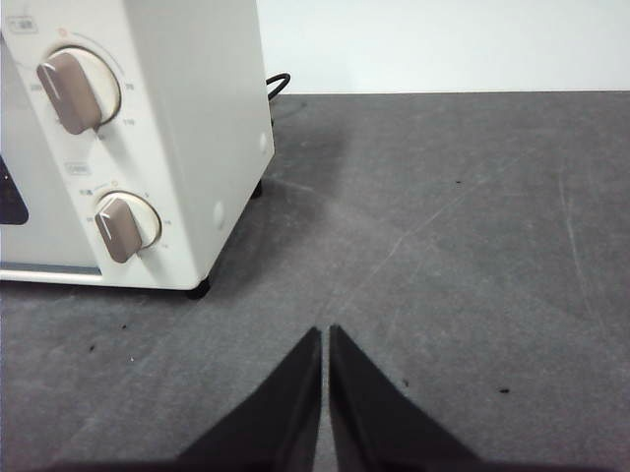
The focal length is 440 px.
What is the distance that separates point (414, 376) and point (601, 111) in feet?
1.699

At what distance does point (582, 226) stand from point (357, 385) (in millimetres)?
351

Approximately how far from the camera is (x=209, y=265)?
0.285 metres

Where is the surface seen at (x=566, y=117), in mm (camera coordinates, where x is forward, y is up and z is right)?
(574, 151, 313)

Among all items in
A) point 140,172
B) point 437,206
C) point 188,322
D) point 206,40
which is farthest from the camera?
point 437,206

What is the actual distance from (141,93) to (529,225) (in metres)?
0.311

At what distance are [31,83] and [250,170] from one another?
175mm

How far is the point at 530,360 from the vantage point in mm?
258

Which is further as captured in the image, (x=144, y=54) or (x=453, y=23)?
(x=453, y=23)

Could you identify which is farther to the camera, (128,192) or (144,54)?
(128,192)

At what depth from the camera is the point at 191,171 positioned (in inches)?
10.01

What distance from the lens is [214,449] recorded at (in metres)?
0.069

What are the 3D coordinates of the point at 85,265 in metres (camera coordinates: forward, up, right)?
(0.284, -0.020, -0.151)

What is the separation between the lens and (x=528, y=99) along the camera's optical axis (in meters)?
0.641

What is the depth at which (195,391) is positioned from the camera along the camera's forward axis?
250 mm

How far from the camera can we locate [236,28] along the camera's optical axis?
32.1 centimetres

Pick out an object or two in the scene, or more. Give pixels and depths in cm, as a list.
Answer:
- knobs (74, 90): 19.8 cm

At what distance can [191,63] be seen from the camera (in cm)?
25.0
